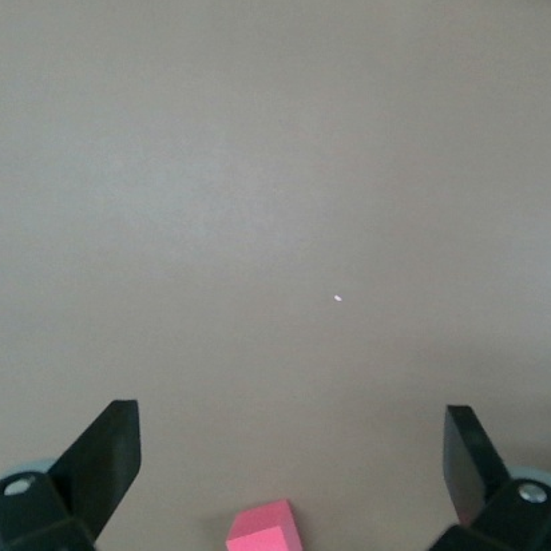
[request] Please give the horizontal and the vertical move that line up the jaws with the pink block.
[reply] 2.1 inches to the left, 10.7 inches down.
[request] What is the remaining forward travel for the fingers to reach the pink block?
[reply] 13.6 inches.
